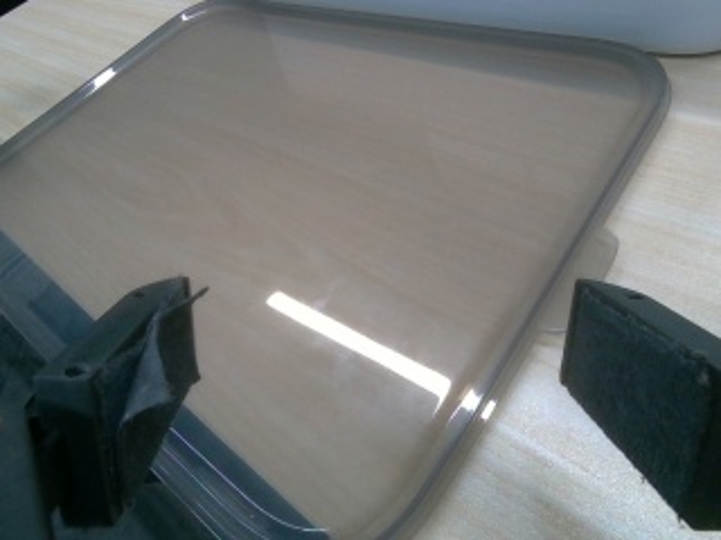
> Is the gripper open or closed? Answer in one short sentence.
The gripper is open.
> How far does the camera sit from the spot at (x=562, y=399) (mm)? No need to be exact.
140
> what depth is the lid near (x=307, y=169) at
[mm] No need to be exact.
217
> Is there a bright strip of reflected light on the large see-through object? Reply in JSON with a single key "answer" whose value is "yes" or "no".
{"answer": "yes"}
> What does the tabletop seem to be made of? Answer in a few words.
Pale wood or wood-look laminate
